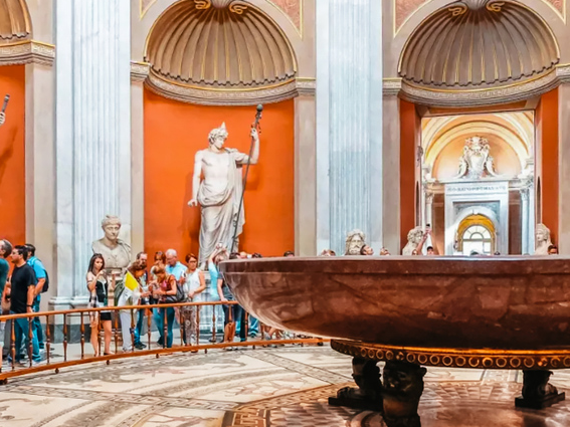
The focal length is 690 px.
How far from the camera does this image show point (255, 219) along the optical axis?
40.1 feet

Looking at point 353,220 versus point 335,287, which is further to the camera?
point 353,220

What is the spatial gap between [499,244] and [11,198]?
18.2 m

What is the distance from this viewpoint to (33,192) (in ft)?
31.6

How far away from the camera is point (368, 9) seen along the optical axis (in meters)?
11.5

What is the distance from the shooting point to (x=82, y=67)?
9.80 m

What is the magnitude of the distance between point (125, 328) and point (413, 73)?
23.4 feet

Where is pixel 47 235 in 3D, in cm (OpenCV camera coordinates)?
(-333, 31, 959)

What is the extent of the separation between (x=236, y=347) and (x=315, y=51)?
5878 mm

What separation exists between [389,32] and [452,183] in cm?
1318

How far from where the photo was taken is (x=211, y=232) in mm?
11209

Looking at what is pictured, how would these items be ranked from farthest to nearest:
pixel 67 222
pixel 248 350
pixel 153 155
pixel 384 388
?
1. pixel 153 155
2. pixel 67 222
3. pixel 248 350
4. pixel 384 388

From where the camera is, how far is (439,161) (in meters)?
24.8

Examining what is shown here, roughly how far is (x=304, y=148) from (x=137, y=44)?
322 centimetres

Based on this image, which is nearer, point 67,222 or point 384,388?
point 384,388

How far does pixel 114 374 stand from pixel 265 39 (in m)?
7.57

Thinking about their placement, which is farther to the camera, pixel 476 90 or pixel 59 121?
pixel 476 90

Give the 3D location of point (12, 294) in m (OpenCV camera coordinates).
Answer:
(-2.80, 0.84, 7.01)

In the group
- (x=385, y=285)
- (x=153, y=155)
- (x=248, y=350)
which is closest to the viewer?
(x=385, y=285)

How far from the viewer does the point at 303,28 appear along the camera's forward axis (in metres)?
11.7

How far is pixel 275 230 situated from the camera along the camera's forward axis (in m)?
12.2

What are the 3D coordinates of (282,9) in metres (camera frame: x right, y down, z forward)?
(-0.03, -3.48, 11.72)

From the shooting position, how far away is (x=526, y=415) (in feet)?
13.9
